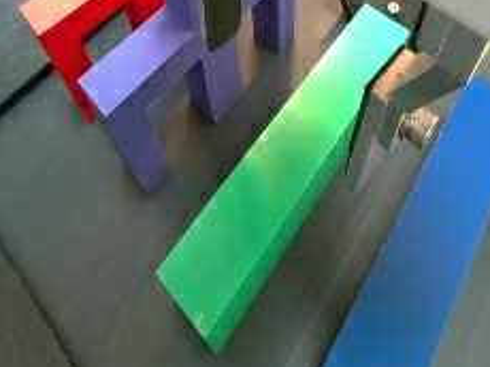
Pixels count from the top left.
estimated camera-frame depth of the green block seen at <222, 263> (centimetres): 17.0
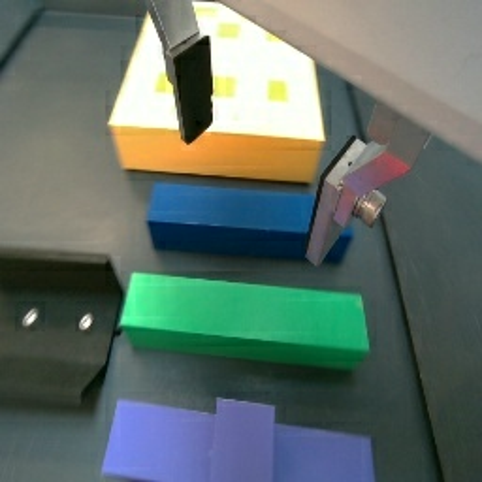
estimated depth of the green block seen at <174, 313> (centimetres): 23.9
